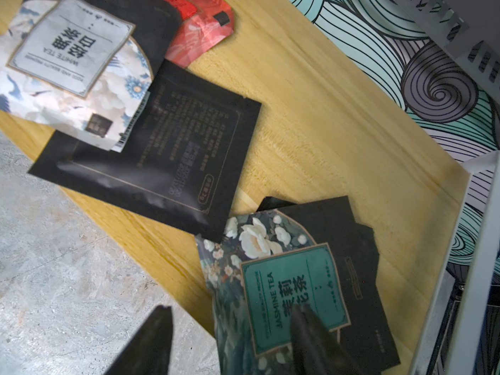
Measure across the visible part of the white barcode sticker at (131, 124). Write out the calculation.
Physical span ≈ 3.3 cm
Edge pixels: (115, 151), (149, 96)
Apparent span = √((149 − 115)² + (151 − 96)²) = 65 px
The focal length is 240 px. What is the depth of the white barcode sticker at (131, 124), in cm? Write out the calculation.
Depth = focal length × physical span / apparent span = 240 × 3.3 / 65 = 12.2 cm
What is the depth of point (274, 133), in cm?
14.1
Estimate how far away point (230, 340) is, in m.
0.107
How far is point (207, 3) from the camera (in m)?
0.151
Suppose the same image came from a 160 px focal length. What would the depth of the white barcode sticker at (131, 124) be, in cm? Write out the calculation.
Depth = focal length × physical span / apparent span = 160 × 3.3 / 65 = 8.1 cm
